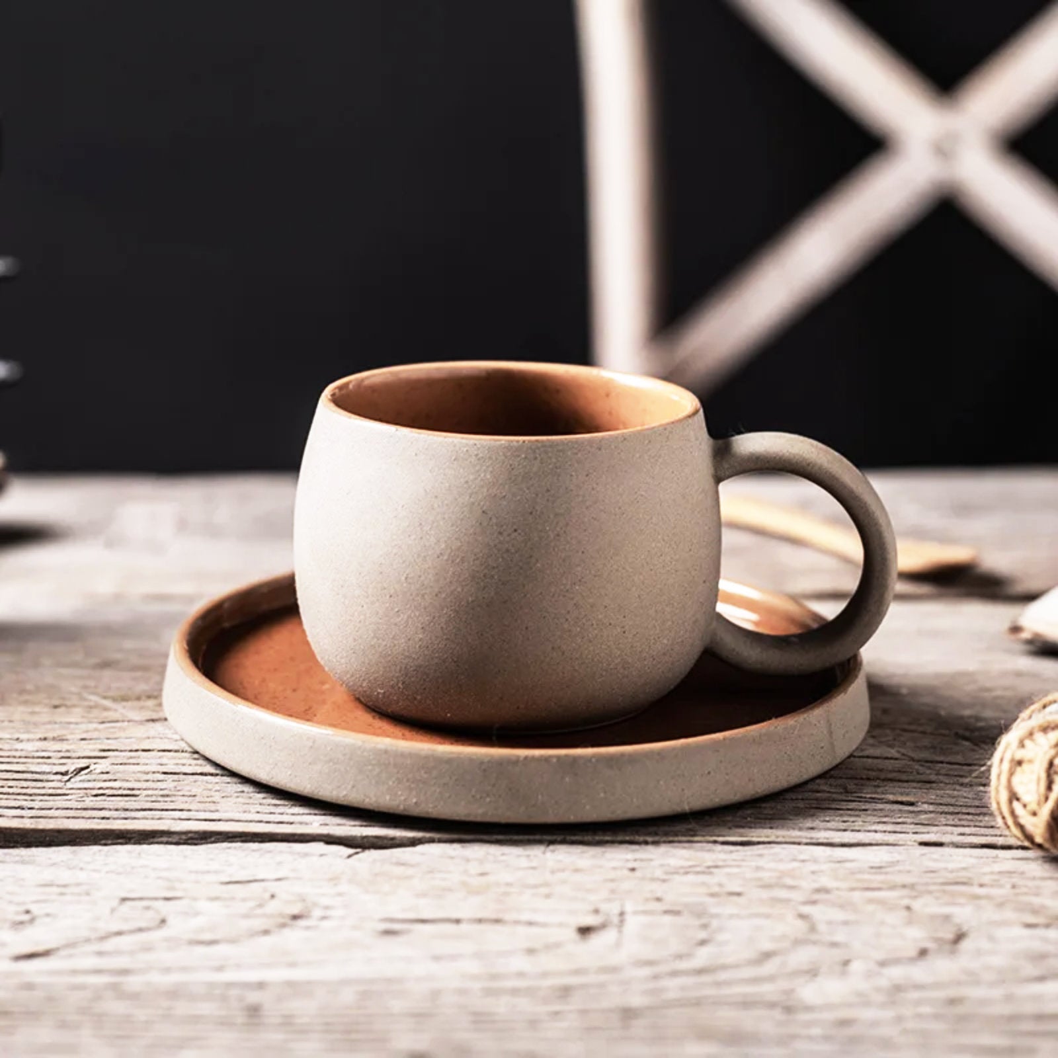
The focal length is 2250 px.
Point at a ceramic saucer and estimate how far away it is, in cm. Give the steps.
Position in the image: (502, 775)
Endpoints: (168, 712), (856, 744)
Apparent span = sqrt((856 - 168)^2 + (744 - 712)^2) = 689 px
True span ≈ 14.0 cm
Distance = focal length * true span / apparent span = 2250 * 14.0 / 689 = 45.7 cm
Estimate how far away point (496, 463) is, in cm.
43.9
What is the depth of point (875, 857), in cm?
43.7
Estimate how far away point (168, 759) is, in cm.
47.8
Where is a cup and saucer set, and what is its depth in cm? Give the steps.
Position in the image: (528, 610)
Endpoints: (179, 631), (888, 599)
Apparent span = sqrt((888 - 179)^2 + (631 - 599)^2) = 710 px
True span ≈ 14.3 cm
Distance = focal length * true span / apparent span = 2250 * 14.3 / 710 = 45.3 cm
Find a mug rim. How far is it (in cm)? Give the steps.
Position in the image: (523, 366)
Endpoints: (323, 395), (701, 401)
Apparent span = sqrt((701 - 323)^2 + (401 - 395)^2) = 378 px
True span ≈ 8.4 cm
Distance = focal length * true span / apparent span = 2250 * 8.4 / 378 = 50.0 cm
